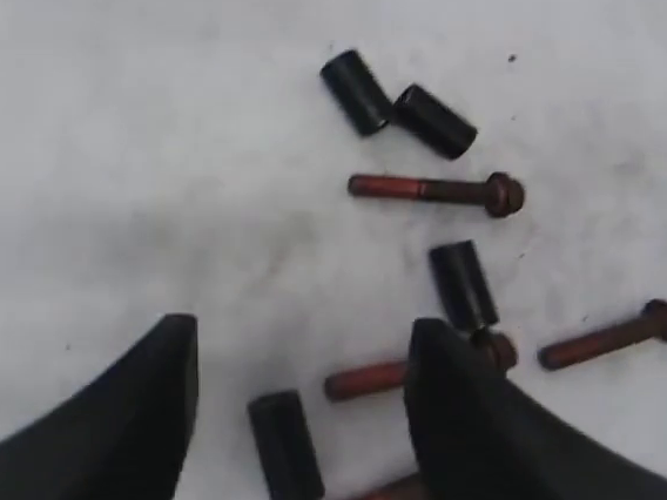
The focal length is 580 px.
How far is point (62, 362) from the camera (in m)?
0.186
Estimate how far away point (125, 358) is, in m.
0.095
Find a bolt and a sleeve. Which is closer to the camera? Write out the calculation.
Bolt: pixel (438, 193), depth ≈ 23.7 cm
Sleeve: pixel (285, 450), depth ≈ 18.7 cm
Depths: 18.7 < 23.7
Closer: sleeve
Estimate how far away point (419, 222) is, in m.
0.241
